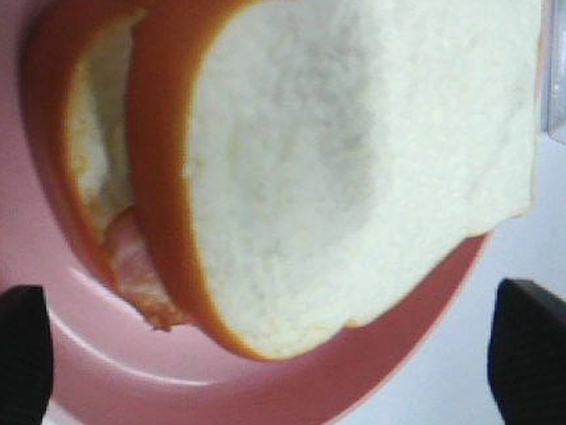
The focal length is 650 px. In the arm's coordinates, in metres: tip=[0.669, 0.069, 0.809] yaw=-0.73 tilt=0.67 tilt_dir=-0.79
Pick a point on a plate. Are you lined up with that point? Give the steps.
Plate: at (159, 397)
Where the gripper would land if lowered straight down: (209, 279)
Gap right in the image ≈ 0.007 m (as if seen from straight overhead; perspective puts the point's pixel left of the landing spot)
Gap up in the image ≈ -0.063 m
Image right, in the arm's axes = (cos(yaw), sin(yaw)) = (cos(-0.73), sin(-0.73)) = (0.745, -0.667)
Image up, in the arm's axes = (-sin(yaw), cos(yaw)) = (0.667, 0.745)
Move = gap right × image right + gap up × image up = 0.007 × (0.745, -0.667) + (-0.063) × (0.667, 0.745) = (-0.037, -0.052) m
Goal = tip + move = (0.669, 0.069) + (-0.037, -0.052) = (0.632, 0.017) m
Distance to move = √((-0.037)² + (-0.052)²) = 0.064 m
Lined up (within 0.02 m)? 0.064 ≥ 0.02, so no
